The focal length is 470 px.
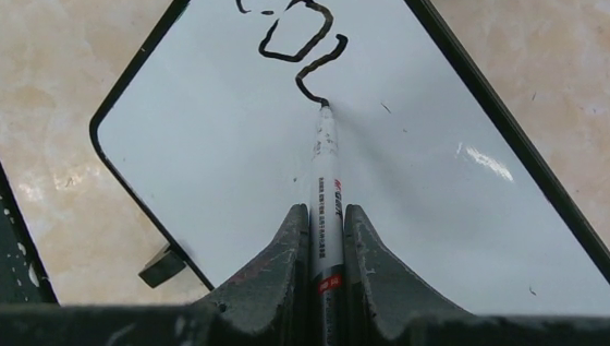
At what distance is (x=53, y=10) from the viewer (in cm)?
30.0

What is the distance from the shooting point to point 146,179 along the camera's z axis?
0.275 m

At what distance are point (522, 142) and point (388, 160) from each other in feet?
0.167

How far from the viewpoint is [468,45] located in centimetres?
33.9

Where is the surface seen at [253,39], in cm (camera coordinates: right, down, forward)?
(-2.0, -5.3, 18.7)

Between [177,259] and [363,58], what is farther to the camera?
[177,259]

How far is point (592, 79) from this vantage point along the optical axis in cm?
35.6

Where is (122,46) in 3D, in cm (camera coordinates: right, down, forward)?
(-11.6, -8.1, 30.6)

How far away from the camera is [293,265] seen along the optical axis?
91 millimetres

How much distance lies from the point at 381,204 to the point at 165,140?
0.120 m

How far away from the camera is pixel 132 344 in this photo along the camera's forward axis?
33 millimetres

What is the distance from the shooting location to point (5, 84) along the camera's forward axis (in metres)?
0.298

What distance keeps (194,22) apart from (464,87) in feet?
0.379

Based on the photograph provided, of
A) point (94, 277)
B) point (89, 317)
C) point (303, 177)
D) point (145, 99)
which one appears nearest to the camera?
point (89, 317)

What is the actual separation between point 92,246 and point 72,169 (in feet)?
0.162

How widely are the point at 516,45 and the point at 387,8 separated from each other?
239 millimetres

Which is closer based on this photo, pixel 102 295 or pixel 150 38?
pixel 150 38

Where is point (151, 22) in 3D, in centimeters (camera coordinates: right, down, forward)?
(-9.8, -9.7, 30.7)

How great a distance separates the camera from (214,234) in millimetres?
268

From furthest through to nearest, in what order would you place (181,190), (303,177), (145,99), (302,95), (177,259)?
1. (177,259)
2. (181,190)
3. (145,99)
4. (303,177)
5. (302,95)

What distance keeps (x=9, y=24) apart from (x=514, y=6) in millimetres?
347

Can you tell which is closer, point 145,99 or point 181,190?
point 145,99

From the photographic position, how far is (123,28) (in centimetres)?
30.5
